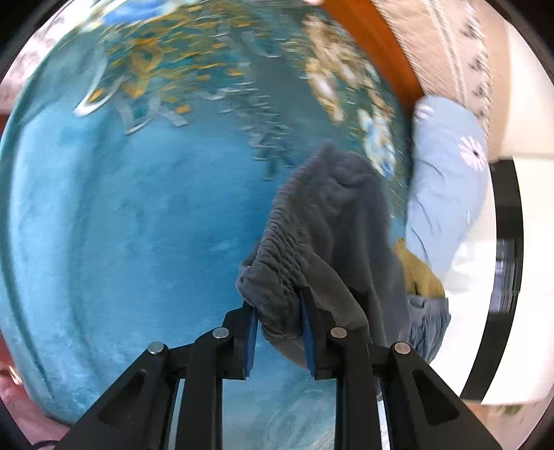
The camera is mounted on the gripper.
Quick sanity check: the point at (275, 357) more than 300 millimeters out from the camera? (yes/no)
No

How far is the light blue flowered pillow at (446, 179) located from the point at (324, 89)? Report lengths in mm. If something is missing from the image, reply null.
494 millimeters

Can you see whether the point at (253, 140) or the point at (187, 178) is farther from the camera?
The point at (253, 140)

Check whether the camera can see a mustard cloth. (yes/no)
Yes

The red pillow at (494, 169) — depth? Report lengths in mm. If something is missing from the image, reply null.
null

What depth would a depth sensor at the camera report for the dark grey garment at (325, 221)? Report lengths in mm. If something is missing from the image, reply null.
168 millimeters

